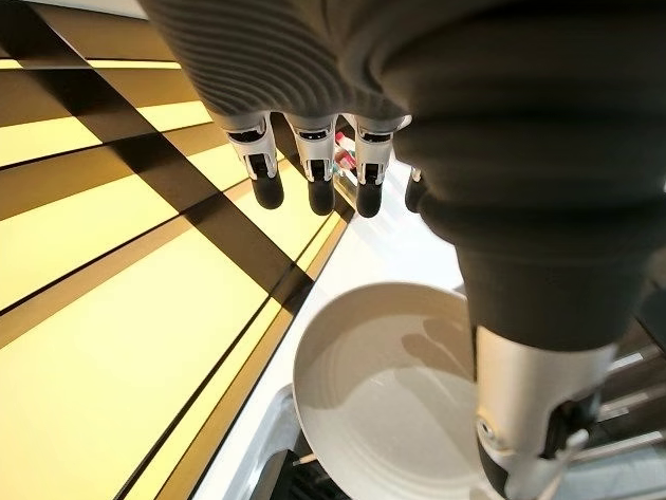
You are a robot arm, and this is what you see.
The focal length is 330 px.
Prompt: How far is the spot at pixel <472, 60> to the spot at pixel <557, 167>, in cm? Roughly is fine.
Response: approximately 2 cm

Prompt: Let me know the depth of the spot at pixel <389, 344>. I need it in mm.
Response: approximately 265 mm

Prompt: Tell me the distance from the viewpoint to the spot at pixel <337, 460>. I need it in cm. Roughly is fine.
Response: approximately 25 cm

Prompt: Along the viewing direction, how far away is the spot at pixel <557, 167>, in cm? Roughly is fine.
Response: approximately 5 cm

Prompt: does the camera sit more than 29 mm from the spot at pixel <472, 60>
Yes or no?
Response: yes

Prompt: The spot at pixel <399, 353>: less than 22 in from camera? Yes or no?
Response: yes

